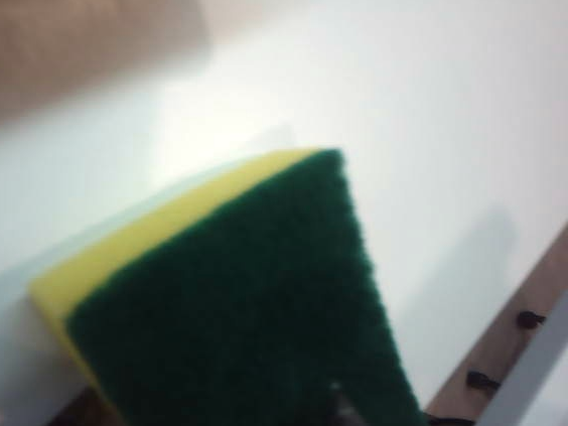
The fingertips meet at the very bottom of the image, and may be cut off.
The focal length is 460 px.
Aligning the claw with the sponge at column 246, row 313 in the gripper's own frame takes 7 millimetres to the right and 10 millimetres up.
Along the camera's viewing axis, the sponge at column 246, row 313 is 105 millimetres out.
